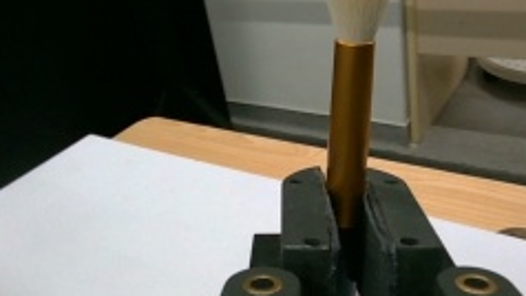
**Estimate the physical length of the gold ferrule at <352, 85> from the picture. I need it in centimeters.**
3.7 cm

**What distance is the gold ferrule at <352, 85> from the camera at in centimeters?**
8.9 cm

